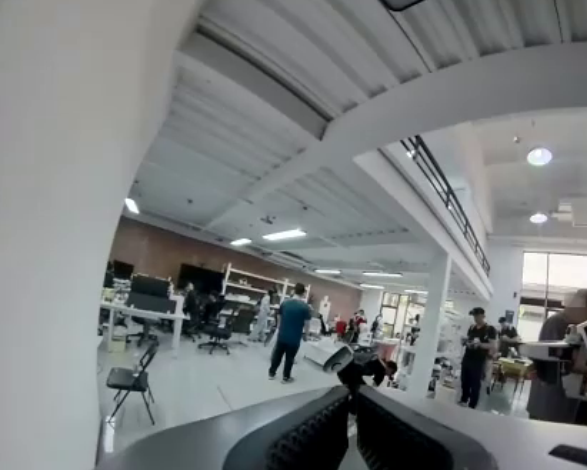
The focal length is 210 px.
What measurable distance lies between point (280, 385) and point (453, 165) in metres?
5.765

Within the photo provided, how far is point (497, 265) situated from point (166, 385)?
9238 millimetres

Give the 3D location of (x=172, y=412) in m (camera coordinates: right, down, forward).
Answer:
(-1.496, 1.835, 1.876)

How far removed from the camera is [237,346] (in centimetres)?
498.8

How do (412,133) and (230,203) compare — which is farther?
(230,203)

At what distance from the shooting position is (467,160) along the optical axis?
3982 millimetres

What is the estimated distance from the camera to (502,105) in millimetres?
696

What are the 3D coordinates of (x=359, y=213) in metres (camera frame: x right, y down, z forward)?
(0.943, -0.336, 3.100)

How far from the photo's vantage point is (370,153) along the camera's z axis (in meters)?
1.774

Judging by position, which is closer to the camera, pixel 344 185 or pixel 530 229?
pixel 344 185

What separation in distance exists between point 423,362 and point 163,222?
6471 mm

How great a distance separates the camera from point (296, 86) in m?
1.450

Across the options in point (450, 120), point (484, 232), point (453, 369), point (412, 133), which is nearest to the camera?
point (450, 120)

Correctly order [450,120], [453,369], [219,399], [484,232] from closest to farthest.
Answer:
[450,120], [219,399], [453,369], [484,232]

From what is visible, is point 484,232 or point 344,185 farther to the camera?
point 484,232

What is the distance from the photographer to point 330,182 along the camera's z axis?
8.428 feet

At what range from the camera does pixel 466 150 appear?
12.781ft

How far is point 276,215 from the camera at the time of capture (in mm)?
4011

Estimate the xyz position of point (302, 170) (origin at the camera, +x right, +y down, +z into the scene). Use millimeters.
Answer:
(69, -619, 2120)

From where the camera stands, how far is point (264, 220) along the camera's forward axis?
3.392m

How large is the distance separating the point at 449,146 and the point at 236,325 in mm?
6288

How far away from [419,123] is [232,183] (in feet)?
8.774

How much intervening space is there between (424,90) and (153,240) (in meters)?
6.208
